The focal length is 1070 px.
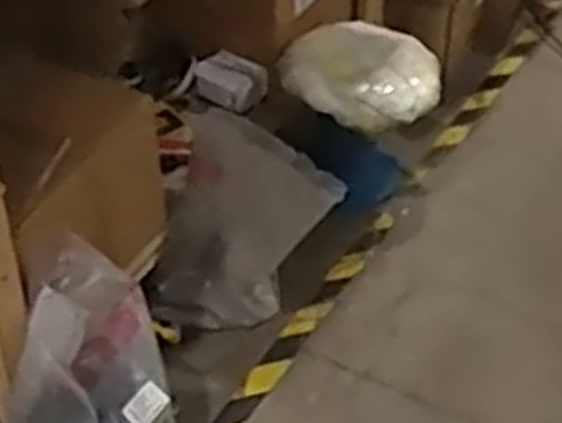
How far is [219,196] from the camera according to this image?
189.3cm

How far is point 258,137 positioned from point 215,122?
0.272 feet

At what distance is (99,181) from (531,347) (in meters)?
0.86

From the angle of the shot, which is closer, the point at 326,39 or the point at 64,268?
the point at 64,268

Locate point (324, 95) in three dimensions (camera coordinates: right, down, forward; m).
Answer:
(0.084, -0.221, 2.036)

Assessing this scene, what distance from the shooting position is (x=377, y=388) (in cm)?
176.0

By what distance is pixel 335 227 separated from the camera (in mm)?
2214

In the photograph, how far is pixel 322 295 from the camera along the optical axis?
2.03 meters

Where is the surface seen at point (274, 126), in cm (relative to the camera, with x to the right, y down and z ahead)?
(-1.3, -18.1, 227.9)

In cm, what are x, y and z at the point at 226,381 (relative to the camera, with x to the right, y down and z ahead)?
(-9.5, 29.5, 185.6)

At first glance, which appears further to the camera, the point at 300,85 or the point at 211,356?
the point at 300,85

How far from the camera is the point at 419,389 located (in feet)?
6.14

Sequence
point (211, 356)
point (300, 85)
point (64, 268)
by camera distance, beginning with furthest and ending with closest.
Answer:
point (300, 85), point (211, 356), point (64, 268)

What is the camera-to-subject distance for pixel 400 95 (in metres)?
2.02

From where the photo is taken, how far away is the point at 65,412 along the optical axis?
1523 millimetres

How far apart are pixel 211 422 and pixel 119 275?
368mm

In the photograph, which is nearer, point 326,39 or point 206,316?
point 206,316

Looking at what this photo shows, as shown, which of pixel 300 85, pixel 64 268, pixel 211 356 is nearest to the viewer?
pixel 64 268

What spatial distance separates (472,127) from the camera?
2514 mm

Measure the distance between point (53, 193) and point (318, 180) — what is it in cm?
50.0

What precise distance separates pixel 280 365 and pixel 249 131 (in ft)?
1.35

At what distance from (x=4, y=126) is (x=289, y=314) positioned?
675 millimetres

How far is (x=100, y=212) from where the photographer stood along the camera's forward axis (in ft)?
5.68
